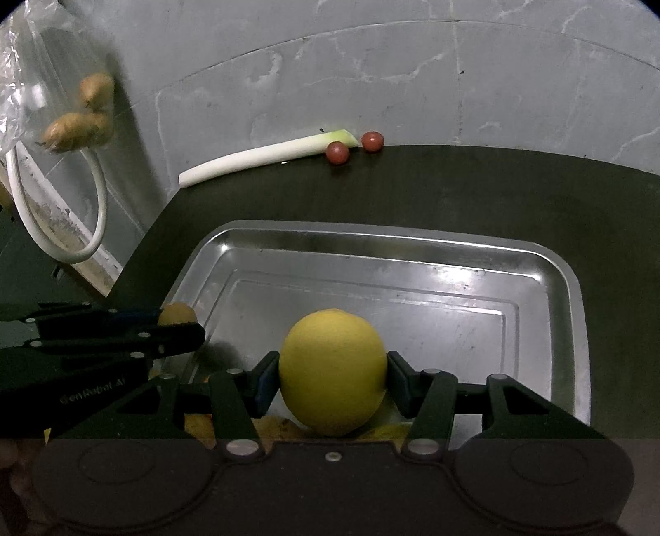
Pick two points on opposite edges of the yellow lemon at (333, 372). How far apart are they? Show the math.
Physical span ≈ 4.6 cm
Edges: (278, 372), (386, 372)
Span in pixels = 386 - 278 = 108 px
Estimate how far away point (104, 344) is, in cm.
11.4
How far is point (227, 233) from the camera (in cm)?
26.0
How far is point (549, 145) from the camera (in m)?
0.248
